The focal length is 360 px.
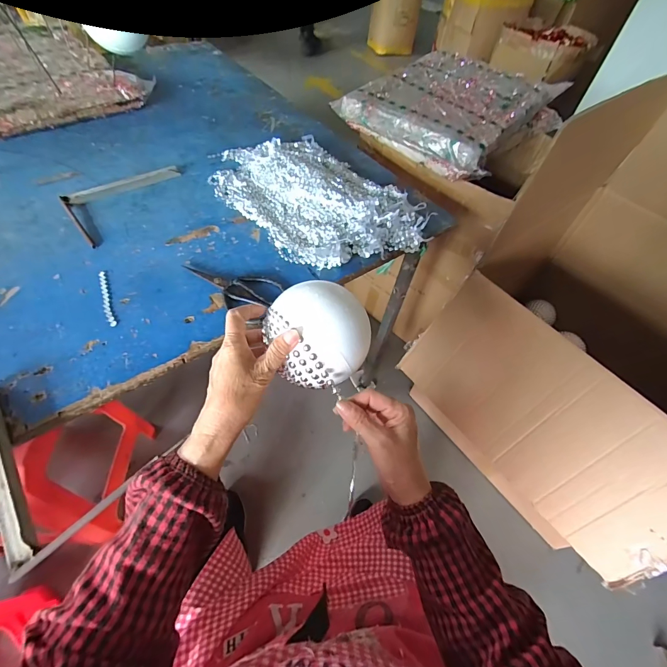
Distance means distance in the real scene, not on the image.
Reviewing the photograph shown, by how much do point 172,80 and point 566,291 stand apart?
1.50 meters

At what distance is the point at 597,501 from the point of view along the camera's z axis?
70.3cm

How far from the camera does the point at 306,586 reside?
0.54 m

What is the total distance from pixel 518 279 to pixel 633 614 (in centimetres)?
107.9

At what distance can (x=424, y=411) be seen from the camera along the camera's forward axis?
4.172 ft

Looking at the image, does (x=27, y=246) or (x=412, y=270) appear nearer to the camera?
(x=27, y=246)

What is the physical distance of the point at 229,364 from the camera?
314 mm

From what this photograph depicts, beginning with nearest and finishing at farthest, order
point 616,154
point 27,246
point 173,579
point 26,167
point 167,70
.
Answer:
point 173,579 → point 27,246 → point 26,167 → point 616,154 → point 167,70

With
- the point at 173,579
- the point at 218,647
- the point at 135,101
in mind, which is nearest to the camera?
the point at 173,579

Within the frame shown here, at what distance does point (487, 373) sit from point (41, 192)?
1.01 m

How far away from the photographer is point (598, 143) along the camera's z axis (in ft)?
3.52

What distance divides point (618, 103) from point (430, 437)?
3.731ft

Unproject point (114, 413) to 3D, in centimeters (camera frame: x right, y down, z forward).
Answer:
(-58.4, 21.2, 95.0)

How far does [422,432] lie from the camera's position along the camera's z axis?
49.20 inches

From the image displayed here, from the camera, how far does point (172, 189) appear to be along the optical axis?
29.25 inches

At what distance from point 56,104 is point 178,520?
1.05 m

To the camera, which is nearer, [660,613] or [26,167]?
[26,167]

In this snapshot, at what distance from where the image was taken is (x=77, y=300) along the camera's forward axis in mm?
547

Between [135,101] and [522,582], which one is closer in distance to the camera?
[135,101]

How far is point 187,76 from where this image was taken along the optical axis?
1.12 meters

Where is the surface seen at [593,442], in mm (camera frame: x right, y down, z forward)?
(511, 214, 700)

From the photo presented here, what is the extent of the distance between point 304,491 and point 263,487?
4.97 inches

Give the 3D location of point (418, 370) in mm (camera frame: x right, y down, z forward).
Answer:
(213, 94, 900)
